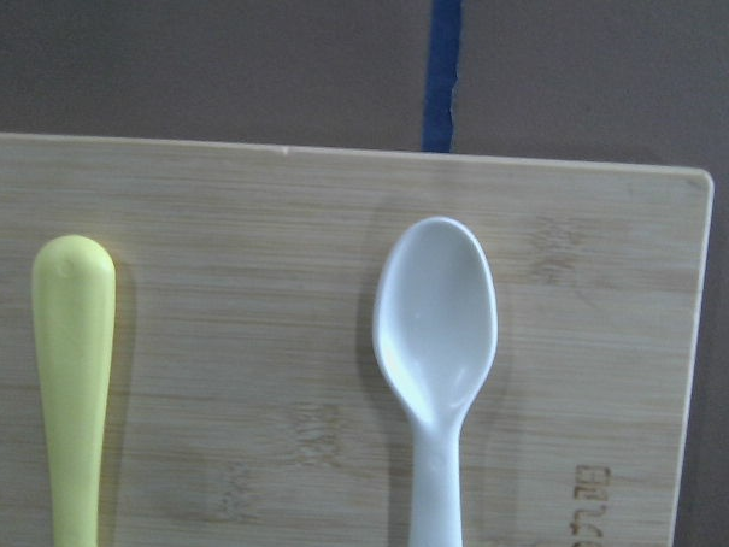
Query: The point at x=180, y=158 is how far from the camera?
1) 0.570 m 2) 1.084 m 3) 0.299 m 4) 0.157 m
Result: 4
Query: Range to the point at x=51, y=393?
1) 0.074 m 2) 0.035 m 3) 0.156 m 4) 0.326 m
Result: 3
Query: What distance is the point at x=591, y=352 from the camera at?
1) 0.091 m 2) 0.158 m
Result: 2
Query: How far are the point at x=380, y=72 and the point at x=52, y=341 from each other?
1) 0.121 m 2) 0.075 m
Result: 1
